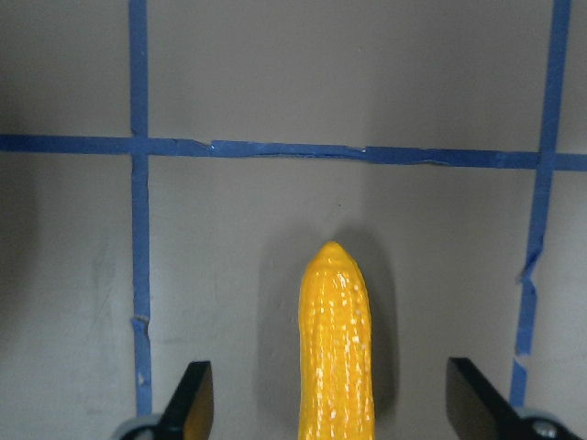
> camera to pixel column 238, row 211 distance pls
Looking through the camera, pixel column 238, row 211 is about 24.9 cm away.
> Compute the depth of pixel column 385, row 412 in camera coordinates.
The depth at pixel column 385, row 412 is 27.0 cm.
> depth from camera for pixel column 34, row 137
Measured from the camera, pixel column 34, row 137 is 24.2 cm away.
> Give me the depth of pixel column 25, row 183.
Relative to the camera, pixel column 25, row 183 sits at a depth of 24.7 cm.
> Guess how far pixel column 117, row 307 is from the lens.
The camera's distance to pixel column 117, row 307 comes out to 25.9 cm.
